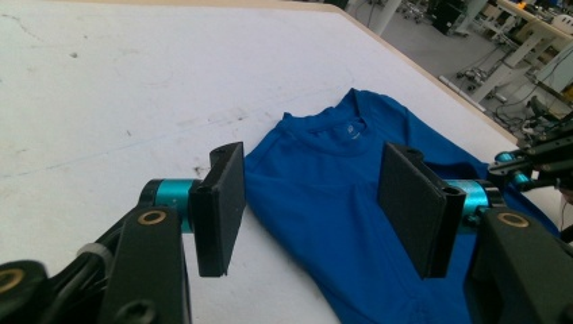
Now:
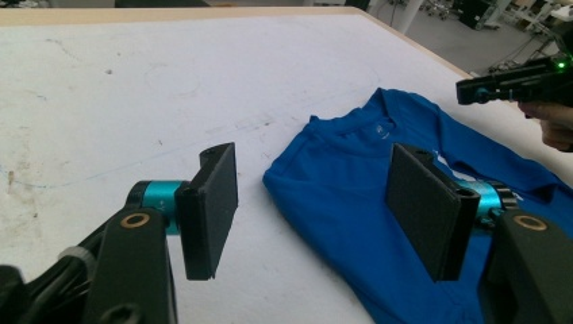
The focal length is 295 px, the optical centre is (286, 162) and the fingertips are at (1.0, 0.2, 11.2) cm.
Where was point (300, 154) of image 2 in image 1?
[271, 151]
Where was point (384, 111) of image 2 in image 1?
[356, 111]
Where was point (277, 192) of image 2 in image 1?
[248, 188]
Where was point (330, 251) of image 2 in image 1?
[297, 247]
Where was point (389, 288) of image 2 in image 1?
[352, 282]
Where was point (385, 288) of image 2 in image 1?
[348, 282]
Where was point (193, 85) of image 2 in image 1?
[166, 75]
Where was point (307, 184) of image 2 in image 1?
[278, 181]
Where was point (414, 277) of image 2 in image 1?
[375, 272]
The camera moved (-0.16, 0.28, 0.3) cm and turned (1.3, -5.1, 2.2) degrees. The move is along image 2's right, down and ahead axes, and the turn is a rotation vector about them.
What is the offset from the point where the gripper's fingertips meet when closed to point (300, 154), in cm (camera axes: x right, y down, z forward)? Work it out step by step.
Same point in image 1: (271, 151)
Lens distortion: small
Corrected for the turn = (271, 151) rotated by (-1.3, 5.1, -2.2) degrees = (297, 158)
Parallax in y = 158 − 154 = 4 px, too small to triangulate
Depth by eye ≈ 25.0 cm
Right of the camera = (x − centre x) × depth ÷ focal length = (300 − 286) × 25.0 ÷ 295 = 1.2 cm
Down from the camera = (y − centre y) × depth ÷ focal length = (154 − 162) × 25.0 ÷ 295 = -0.7 cm
Offset = (right, down, depth) − fingertips = (1.2, -0.7, 25.0) − (1.0, 0.2, 11.2) = (0.2, -0.9, 13.8) cm
If I closed now, would that point be between the fingertips? no
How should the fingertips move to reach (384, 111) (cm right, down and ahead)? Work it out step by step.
Same point in image 1: (356, 111)
Lens distortion: small
Corrected for the turn = (356, 111) rotated by (-1.3, 5.1, -2.2) degrees = (382, 113)
Parallax in x = 382 − 384 = -2 px, too small to triangulate
Depth by eye ≈ 33.9 cm
Right of the camera = (x − centre x) × depth ÷ focal length = (384 − 286) × 33.9 ÷ 295 = 11.3 cm
Down from the camera = (y − centre y) × depth ÷ focal length = (111 − 162) × 33.9 ÷ 295 = -5.9 cm
Offset = (right, down, depth) − fingertips = (11.3, -5.9, 33.9) − (1.0, 0.2, 11.2) = (10.3, -6.1, 22.7) cm
If I closed now, would that point be between the fingertips? no
